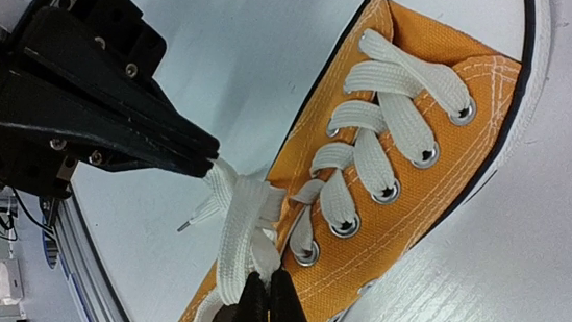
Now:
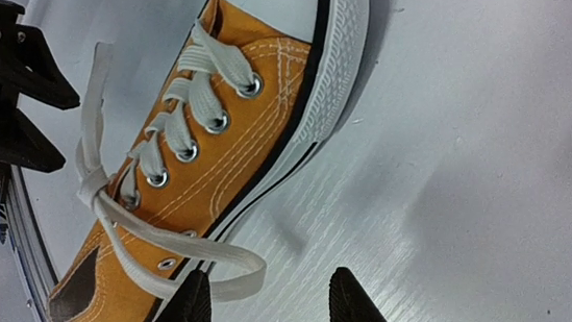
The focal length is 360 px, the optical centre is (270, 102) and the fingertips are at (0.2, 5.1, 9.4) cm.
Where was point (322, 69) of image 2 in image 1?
[528, 89]
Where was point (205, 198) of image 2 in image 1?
[401, 243]
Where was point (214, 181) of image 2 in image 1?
[414, 223]
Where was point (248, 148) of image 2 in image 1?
[455, 181]
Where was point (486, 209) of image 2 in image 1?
out of view
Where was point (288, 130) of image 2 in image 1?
[489, 157]
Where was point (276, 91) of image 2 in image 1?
[489, 115]
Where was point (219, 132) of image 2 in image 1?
[426, 166]
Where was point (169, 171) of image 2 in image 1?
[361, 216]
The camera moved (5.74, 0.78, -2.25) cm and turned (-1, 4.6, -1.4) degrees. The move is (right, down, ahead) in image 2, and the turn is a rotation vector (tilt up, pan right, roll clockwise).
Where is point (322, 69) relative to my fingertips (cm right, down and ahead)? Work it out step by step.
In image 1: (528, 89)
Lens distortion: too large to triangulate
Depth ≈ 12.4 cm
Right of the camera = (x − centre x) × depth ÷ focal length = (322 − 270) × 12.4 ÷ 360 = 1.8 cm
Down from the camera = (y − centre y) × depth ÷ focal length = (69 − 102) × 12.4 ÷ 360 = -1.1 cm
Offset = (right, down, depth) − fingertips = (1.8, -1.1, 12.4) − (0.2, 5.1, 9.4) = (1.6, -6.2, 3.0) cm
Between the fingers? no
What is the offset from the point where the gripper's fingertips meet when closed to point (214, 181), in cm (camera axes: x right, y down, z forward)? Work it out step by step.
In image 1: (414, 223)
Lens distortion: too large to triangulate
Depth ≈ 13.1 cm
Right of the camera = (x − centre x) × depth ÷ focal length = (214 − 270) × 13.1 ÷ 360 = -2.0 cm
Down from the camera = (y − centre y) × depth ÷ focal length = (181 − 102) × 13.1 ÷ 360 = 2.9 cm
Offset = (right, down, depth) − fingertips = (-2.0, 2.9, 13.1) − (0.2, 5.1, 9.4) = (-2.2, -2.2, 3.7) cm
Between the fingers? no
